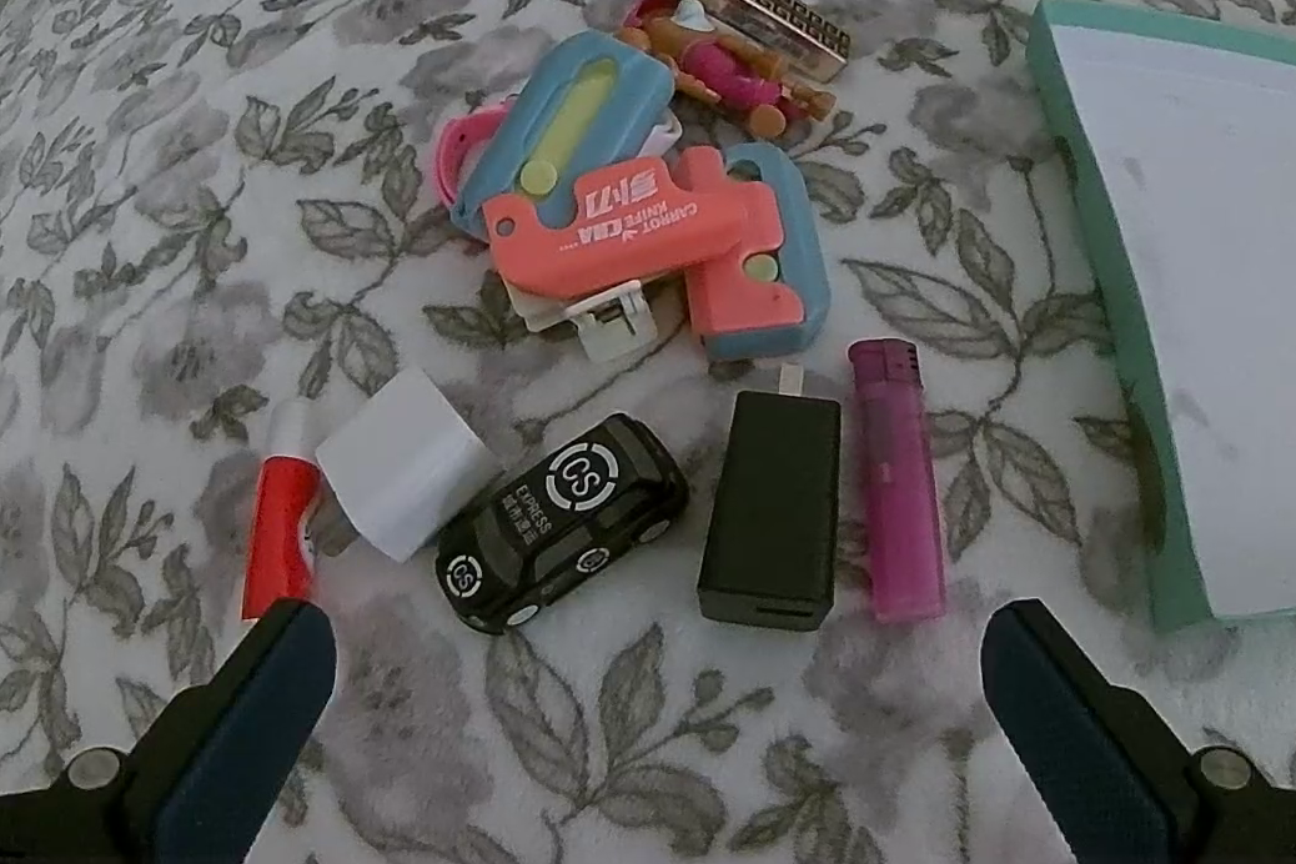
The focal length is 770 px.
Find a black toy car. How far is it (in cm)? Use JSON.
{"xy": [611, 488], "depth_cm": 19.1}
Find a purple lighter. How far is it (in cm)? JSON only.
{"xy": [903, 517], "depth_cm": 19.5}
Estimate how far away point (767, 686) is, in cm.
19.0
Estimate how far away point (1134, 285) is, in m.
0.189
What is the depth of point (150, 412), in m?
0.252
